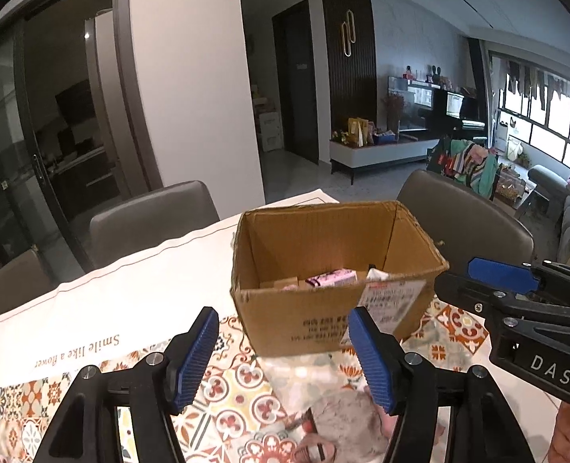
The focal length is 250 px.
[request] Distance of the spot at pixel (286,193) from the lens, in centimetres? Round it. Don't use digits.
[reply] Two hundred thirty-two centimetres.
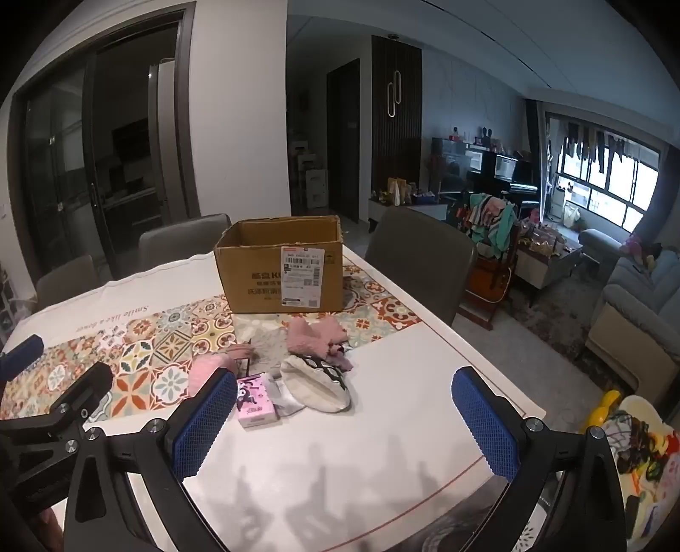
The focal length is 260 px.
[request] Distance of the spot at pixel (160,404) from the lens, in centimetres? Round it. Don't use digits.
[reply] Thirty-one centimetres.
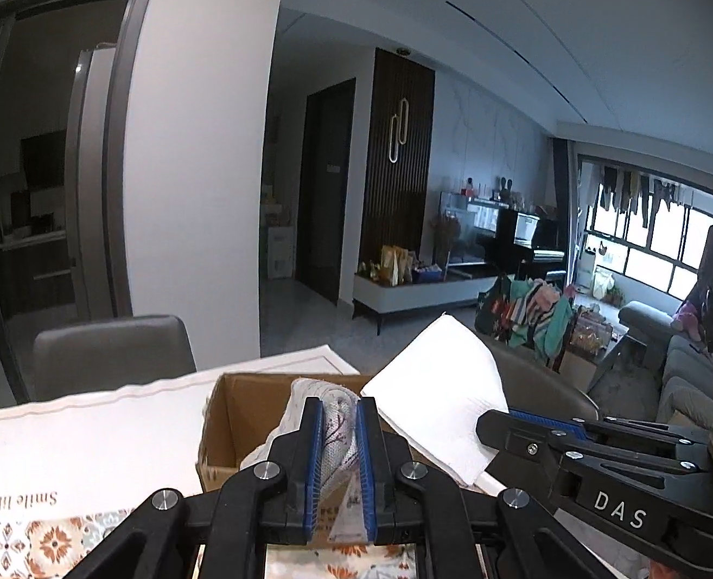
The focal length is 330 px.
[request] Distance of the spot at pixel (517,359) from the lens, in centimetres? Round it. Don't use digits.
[reply] Fifty centimetres.
